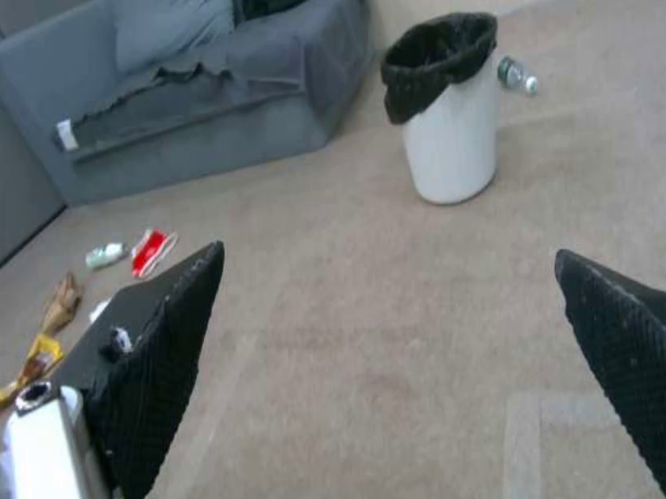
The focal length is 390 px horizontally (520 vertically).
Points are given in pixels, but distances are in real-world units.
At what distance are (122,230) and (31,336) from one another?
0.427 metres

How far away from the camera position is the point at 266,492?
616 millimetres

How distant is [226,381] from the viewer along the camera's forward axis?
80.6 cm

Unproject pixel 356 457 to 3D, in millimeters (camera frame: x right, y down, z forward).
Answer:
(37, 241, 600)

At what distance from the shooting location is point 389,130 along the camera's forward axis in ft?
4.324

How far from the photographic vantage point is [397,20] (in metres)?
1.875

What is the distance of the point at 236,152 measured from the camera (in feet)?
5.028

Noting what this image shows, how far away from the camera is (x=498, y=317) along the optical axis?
0.676 m

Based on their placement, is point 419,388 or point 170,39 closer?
point 419,388

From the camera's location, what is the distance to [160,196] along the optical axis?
5.485ft

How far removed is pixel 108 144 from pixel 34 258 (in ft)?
1.641

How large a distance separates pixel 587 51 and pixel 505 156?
51.2 cm

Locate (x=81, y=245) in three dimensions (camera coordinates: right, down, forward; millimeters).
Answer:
(-1020, -11, 1620)

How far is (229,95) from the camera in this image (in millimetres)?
1399

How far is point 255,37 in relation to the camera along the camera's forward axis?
1.440 metres

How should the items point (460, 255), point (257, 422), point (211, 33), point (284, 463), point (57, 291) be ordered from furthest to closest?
point (211, 33) > point (57, 291) > point (460, 255) > point (257, 422) > point (284, 463)

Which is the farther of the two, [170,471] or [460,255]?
[460,255]

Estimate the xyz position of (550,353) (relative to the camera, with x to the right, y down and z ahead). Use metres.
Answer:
(0.337, 0.121, 0.597)

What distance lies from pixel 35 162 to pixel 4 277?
0.441 m

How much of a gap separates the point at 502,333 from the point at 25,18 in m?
2.220

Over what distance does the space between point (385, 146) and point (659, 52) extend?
76.7 centimetres

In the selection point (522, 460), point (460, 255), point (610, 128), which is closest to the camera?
point (522, 460)
